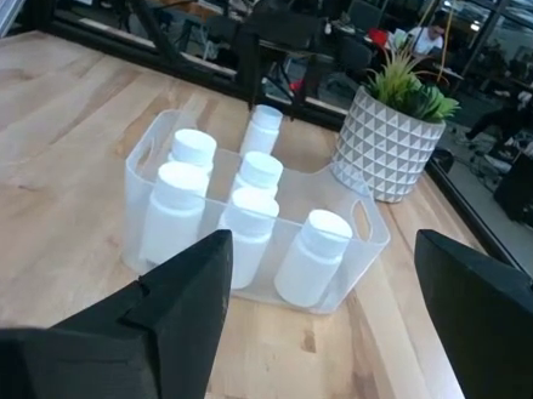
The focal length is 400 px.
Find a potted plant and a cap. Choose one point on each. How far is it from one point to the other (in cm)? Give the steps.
Potted plant: pixel (391, 131), depth ≈ 50.6 cm
Cap: pixel (327, 232), depth ≈ 27.7 cm
Offset in the image plane ≈ 14.3 cm
Depth offset = 50.6 - 27.7 = 22.9 cm
Distance = sqrt(offset in the image plane^2 + depth offset^2) = sqrt(14.3^2 + 22.9^2) = 27.0 cm
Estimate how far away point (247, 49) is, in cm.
43.6
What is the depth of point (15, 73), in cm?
49.3
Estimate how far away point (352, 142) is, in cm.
54.3
